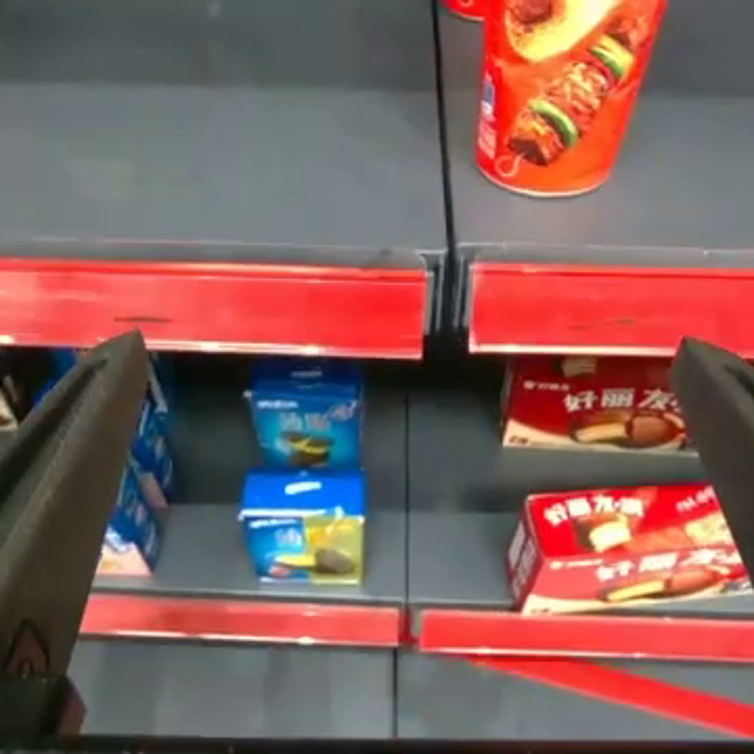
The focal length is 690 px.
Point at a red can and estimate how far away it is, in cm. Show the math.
Position in the image: (566, 45)
Opposite edges: (482, 90), (633, 100)
Size in pixels = √((633 − 482)² + (100 − 90)²) = 151 px
Actual size ≈ 6.5 cm
Distance from the camera = focal length × actual size / size in pixels = 690 × 6.5 / 151 = 29.7 cm
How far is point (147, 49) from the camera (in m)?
0.42
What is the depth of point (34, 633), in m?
0.08
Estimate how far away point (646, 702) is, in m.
0.94
